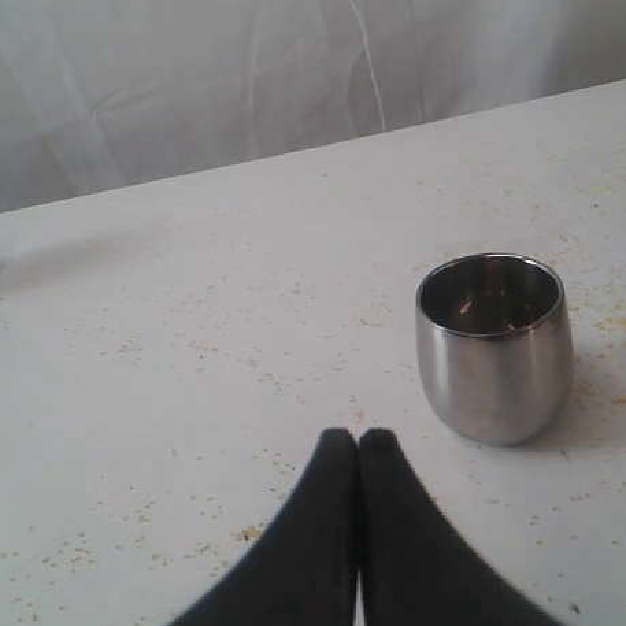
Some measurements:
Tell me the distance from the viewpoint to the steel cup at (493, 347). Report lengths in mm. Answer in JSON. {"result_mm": 282}
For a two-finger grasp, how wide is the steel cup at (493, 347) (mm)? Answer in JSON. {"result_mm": 69}
